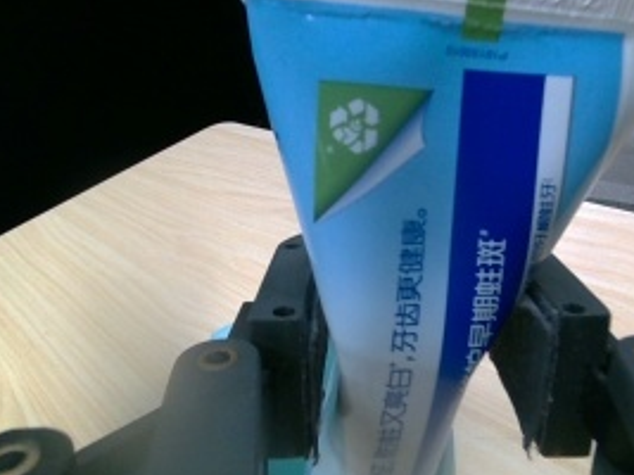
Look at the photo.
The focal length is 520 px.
How much extra distance from the camera does the point at x=597, y=219 have compared with the point at x=480, y=248? Tell me briefly. Roughly 27.3 cm farther from the camera.
I'd like the distance from the camera to the point at x=559, y=305. Tell me briefly. About 7.3 cm.
Compute the depth of the point at x=566, y=447 in camera coordinates. Tell me briefly. Around 7.8 cm.
Looking at this photo, what's the depth of the tube at x=440, y=195? Tell me briefly. 6.4 cm, roughly.
how about the point at x=597, y=162, is it farther than 20 cm from the camera no
